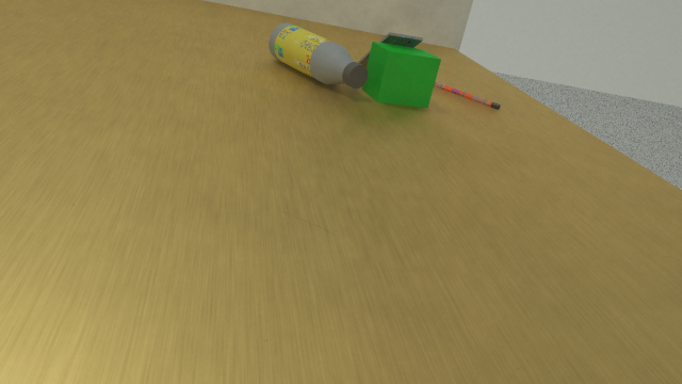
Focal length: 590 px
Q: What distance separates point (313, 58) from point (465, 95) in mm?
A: 249 mm
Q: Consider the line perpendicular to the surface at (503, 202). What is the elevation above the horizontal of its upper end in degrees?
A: 90 deg
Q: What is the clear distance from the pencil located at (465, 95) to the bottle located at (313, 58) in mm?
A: 180 mm
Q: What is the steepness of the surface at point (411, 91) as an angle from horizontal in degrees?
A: 90 deg
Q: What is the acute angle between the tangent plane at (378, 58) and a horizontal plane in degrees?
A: 90 deg
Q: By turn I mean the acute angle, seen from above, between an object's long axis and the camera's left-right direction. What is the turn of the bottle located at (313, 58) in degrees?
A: 52 deg
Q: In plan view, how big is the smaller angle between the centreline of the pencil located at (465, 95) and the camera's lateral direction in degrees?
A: 41 deg
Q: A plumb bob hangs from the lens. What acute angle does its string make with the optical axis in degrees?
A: 67 deg
